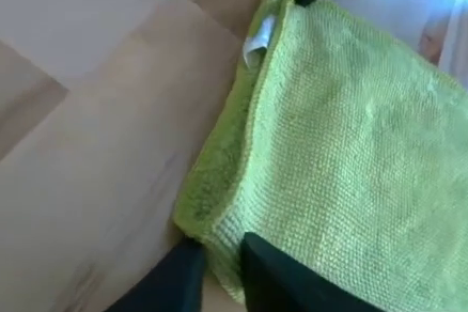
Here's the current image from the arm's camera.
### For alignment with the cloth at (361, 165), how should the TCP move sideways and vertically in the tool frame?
right by 0.06 metres, up by 0.02 metres

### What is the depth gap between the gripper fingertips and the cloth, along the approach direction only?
~0.03 metres

